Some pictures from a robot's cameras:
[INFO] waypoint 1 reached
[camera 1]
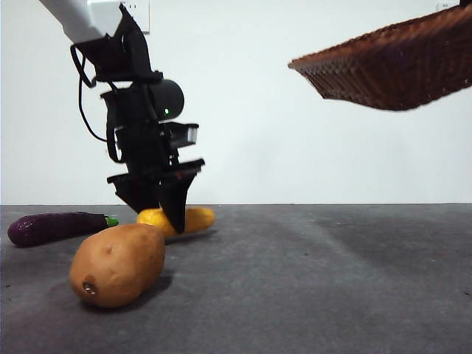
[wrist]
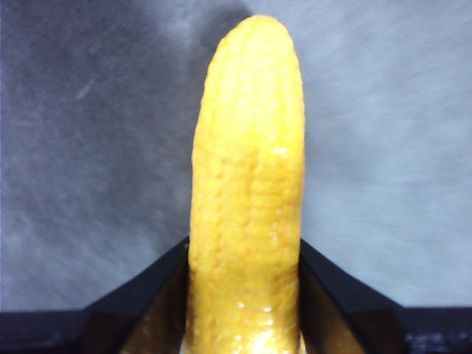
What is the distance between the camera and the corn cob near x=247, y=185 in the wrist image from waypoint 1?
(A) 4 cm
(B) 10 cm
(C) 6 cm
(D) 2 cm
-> (B) 10 cm
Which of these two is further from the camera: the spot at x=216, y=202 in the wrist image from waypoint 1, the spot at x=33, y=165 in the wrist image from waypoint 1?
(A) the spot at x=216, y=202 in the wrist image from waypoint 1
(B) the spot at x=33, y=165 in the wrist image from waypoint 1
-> (B) the spot at x=33, y=165 in the wrist image from waypoint 1
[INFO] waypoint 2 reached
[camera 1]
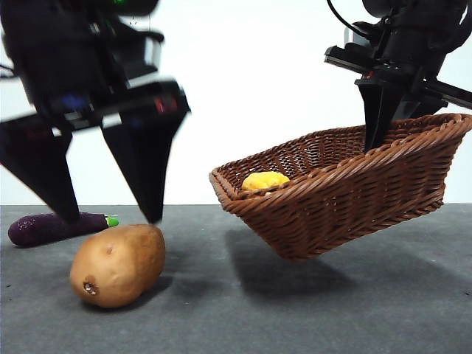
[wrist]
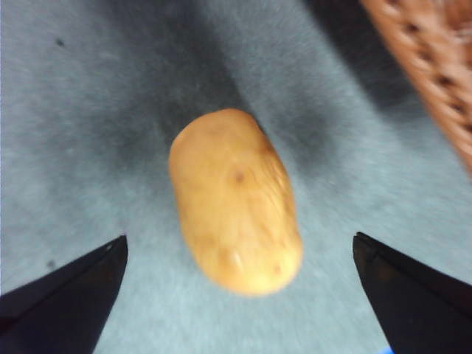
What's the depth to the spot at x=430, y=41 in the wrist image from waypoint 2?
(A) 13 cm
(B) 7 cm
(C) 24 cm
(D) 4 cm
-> (A) 13 cm
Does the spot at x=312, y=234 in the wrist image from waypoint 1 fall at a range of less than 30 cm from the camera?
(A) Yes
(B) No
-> (A) Yes
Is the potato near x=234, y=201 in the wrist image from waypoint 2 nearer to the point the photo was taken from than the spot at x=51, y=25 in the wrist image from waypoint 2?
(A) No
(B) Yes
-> (B) Yes
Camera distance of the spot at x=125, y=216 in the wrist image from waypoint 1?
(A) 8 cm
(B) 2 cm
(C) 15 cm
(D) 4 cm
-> (C) 15 cm
